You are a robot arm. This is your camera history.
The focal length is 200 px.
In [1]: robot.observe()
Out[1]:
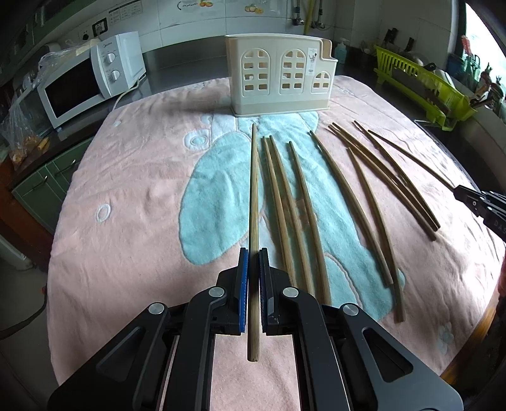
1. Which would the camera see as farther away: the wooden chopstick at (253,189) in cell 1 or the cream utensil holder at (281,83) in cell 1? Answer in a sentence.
When the wooden chopstick at (253,189) in cell 1 and the cream utensil holder at (281,83) in cell 1 are compared by camera distance, the farther is the cream utensil holder.
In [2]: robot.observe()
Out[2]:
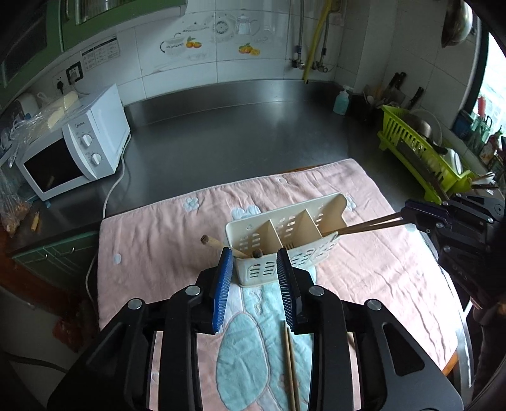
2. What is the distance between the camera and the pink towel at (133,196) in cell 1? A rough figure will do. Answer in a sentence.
The distance between the lens and the pink towel at (133,196) in cell 1 is 0.21 meters.
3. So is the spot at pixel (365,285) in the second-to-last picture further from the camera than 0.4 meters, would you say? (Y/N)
N
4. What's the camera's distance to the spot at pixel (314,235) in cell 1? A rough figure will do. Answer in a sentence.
The spot at pixel (314,235) in cell 1 lies at roughly 0.18 meters from the camera.
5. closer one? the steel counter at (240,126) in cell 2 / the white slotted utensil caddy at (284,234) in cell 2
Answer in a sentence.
Comparing the steel counter at (240,126) in cell 2 and the white slotted utensil caddy at (284,234) in cell 2, the smaller distance from the camera belongs to the white slotted utensil caddy.
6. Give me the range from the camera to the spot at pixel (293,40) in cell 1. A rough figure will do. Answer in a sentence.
The spot at pixel (293,40) in cell 1 is at a depth of 0.21 meters.
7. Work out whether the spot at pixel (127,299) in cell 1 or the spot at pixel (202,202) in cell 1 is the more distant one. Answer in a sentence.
Of the spot at pixel (127,299) in cell 1 and the spot at pixel (202,202) in cell 1, the one farther from the camera is the spot at pixel (202,202) in cell 1.
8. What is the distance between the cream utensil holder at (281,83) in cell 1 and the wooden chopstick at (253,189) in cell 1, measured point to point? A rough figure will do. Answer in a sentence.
distance from the cream utensil holder at (281,83) in cell 1 to the wooden chopstick at (253,189) in cell 1 is roughly 0.22 meters
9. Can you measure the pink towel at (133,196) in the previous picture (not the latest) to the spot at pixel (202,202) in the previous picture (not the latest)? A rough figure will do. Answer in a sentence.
Measured in 3D, the distance from the pink towel at (133,196) in the previous picture (not the latest) to the spot at pixel (202,202) in the previous picture (not the latest) is 0.10 meters.
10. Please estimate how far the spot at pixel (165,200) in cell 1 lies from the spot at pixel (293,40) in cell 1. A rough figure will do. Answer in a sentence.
The Euclidean distance from the spot at pixel (165,200) in cell 1 to the spot at pixel (293,40) in cell 1 measures 0.29 meters.
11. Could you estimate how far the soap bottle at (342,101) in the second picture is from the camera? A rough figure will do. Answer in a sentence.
The soap bottle at (342,101) in the second picture is at a depth of 0.81 meters.
